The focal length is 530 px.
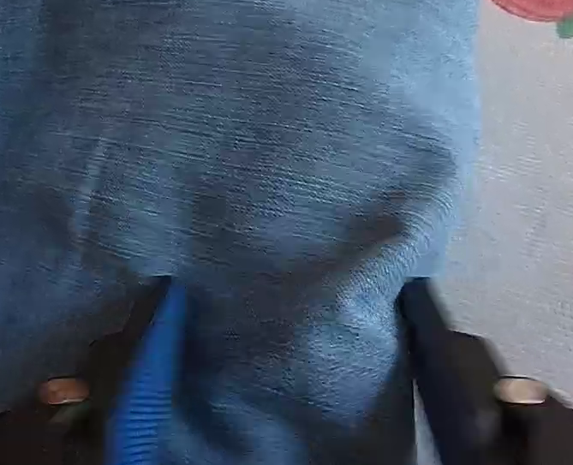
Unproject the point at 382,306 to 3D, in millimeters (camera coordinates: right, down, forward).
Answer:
(18, 14, 105)

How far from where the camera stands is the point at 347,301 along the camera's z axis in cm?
10.3

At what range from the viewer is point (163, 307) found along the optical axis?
105mm

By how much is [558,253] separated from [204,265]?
9.2 centimetres

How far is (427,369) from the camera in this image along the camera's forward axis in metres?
0.093

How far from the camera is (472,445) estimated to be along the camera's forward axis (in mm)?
74

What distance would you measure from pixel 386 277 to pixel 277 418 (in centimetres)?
3.4

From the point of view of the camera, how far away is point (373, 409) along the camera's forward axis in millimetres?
98

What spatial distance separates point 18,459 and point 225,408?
0.146 feet

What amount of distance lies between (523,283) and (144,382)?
98 mm

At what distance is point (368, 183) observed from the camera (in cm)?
11.6

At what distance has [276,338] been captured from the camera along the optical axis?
10.4cm

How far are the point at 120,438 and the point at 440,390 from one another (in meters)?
0.052

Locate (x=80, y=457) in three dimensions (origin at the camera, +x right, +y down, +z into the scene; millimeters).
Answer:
(-29, 33, 70)

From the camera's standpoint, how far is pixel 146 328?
98mm

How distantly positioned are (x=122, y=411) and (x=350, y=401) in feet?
0.137

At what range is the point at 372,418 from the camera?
97 mm

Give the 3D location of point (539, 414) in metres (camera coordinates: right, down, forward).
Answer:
(0.038, 0.029, 0.075)
